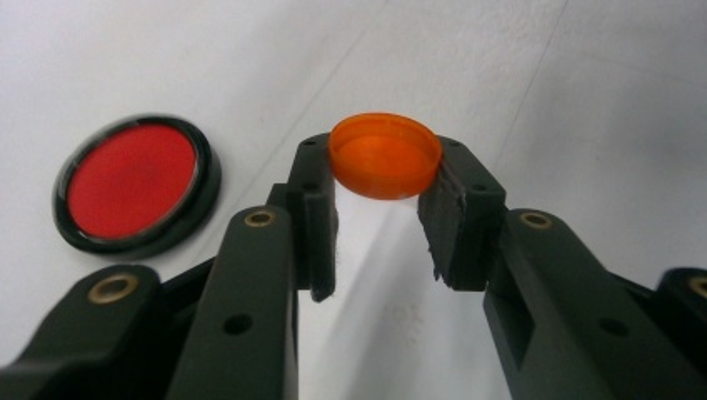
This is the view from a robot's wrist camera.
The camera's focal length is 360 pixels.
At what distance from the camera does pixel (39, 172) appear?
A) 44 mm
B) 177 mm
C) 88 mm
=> B
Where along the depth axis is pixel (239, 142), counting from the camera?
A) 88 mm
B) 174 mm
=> B
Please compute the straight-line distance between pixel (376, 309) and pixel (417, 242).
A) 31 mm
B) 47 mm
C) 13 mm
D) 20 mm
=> A
